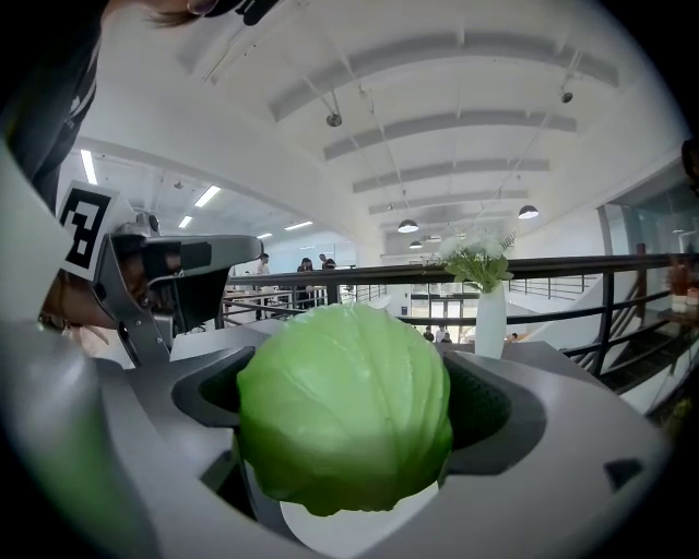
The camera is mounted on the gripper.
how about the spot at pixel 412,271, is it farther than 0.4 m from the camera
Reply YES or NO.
YES
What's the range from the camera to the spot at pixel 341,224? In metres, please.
4.09 m
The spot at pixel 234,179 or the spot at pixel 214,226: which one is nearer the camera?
The spot at pixel 234,179
